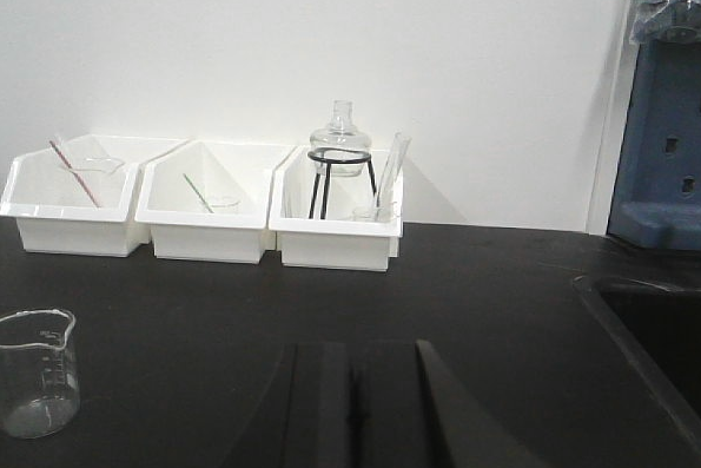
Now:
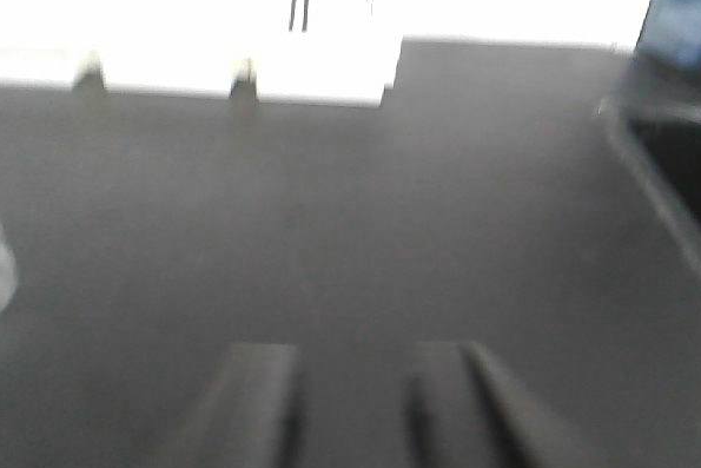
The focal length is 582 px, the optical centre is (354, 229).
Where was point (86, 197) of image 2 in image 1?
[138, 337]
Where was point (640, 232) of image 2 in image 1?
[613, 377]
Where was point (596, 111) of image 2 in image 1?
[573, 282]
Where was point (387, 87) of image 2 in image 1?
[391, 257]
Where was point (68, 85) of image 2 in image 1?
[124, 252]
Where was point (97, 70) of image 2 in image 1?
[148, 241]
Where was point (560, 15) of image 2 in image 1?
[538, 206]
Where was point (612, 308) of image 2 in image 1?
[590, 436]
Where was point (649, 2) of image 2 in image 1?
[612, 199]
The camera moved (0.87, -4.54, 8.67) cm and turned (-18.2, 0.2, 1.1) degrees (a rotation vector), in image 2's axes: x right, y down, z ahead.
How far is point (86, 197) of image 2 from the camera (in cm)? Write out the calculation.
In image 1: (138, 337)
Lens distortion: small
With the camera's turn undone = (138, 337) rotated by (18.2, -0.2, -1.1) degrees = (138, 155)
Parallax in x = 138 - 86 = 52 px
Pixels from centre = 138 - 354 = -216 px
Depth = (focal length * move right - pixels from centre * move ahead) / parallax = (582 * 0.87 - (-216) * 8.67) / 52 = (506.34 - (-1872.72)) / 52 = 2379.06 / 52 = 45.8 cm
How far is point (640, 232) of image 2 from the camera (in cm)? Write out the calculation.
In image 1: (613, 377)
Lens distortion: small
With the camera's turn undone = (613, 377) rotated by (18.2, -0.2, -1.1) degrees = (604, 184)
Parallax in y = 184 - 232 = -48 px
Pixels from centre = 184 - 229 = -45 px
Depth = (focal length * move down - pixels from centre * move ahead) / parallax = (582 * (-4.54) - (-45) * 8.67) / (-48) = (-2642.28 - (-390.15)) / (-48) = -2252.13 / (-48) = 46.9 cm
